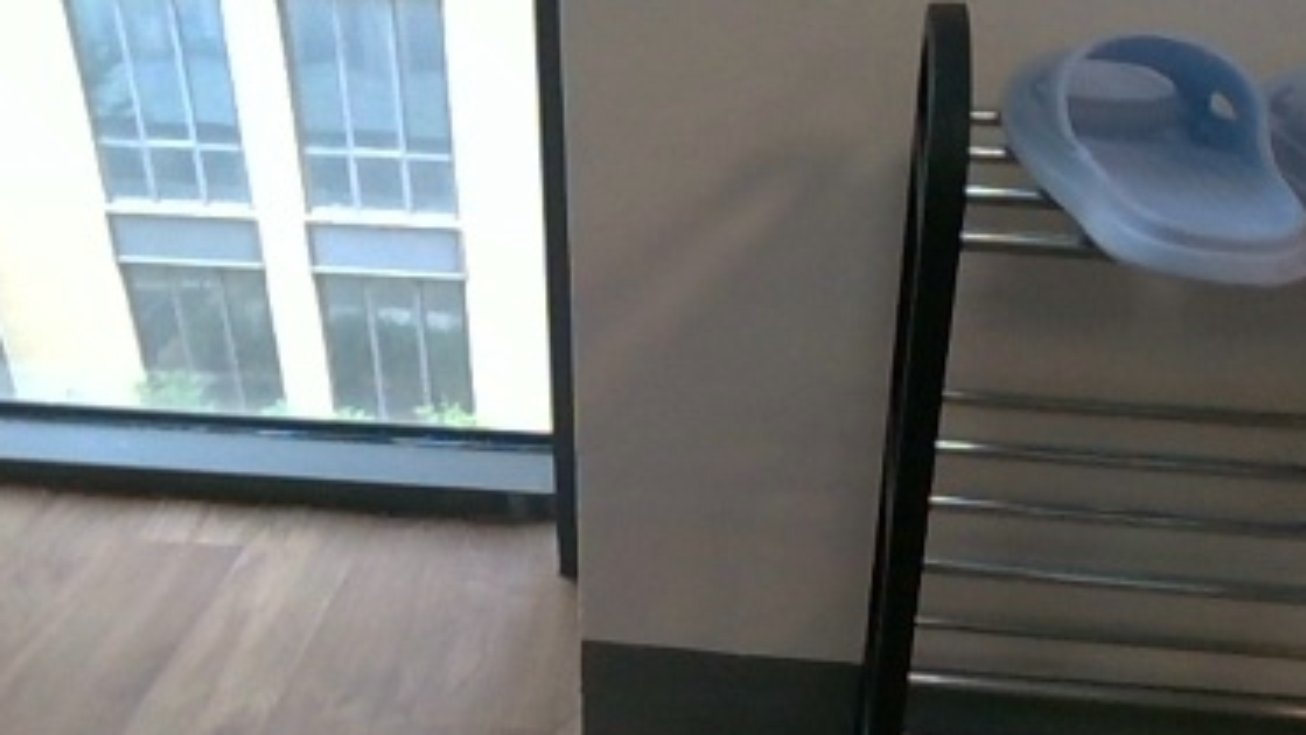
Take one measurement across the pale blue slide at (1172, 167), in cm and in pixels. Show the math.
Actual size ≈ 8.8 cm
Edge pixels: (1063, 204), (1265, 137)
Size in the image = √((1265 - 1063)² + (204 - 137)²) = 213 px
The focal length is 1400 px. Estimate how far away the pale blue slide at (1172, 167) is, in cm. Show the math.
Distance from the camera = focal length × actual size / size in the image = 1400 × 8.8 / 213 = 57.8 cm
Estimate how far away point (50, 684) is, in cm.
108.6
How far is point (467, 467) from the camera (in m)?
1.32
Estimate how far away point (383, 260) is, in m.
1.33
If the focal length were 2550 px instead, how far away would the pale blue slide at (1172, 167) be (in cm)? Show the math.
Distance from the camera = focal length × actual size / size in the image = 2550 × 8.8 / 213 = 105.4 cm
